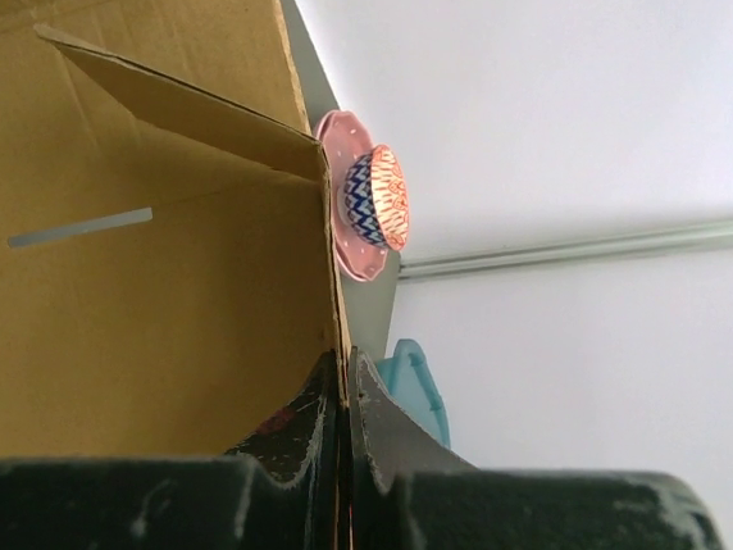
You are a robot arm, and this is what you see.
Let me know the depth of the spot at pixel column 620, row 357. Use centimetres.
67.2
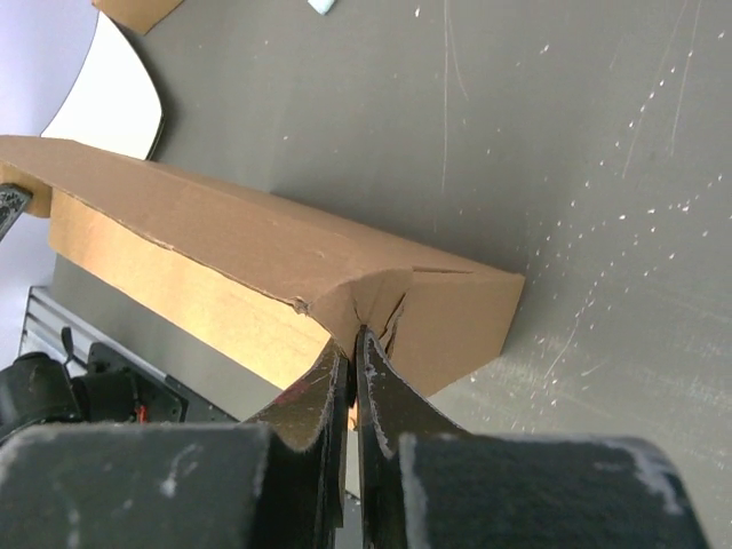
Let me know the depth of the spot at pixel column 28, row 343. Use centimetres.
70.3
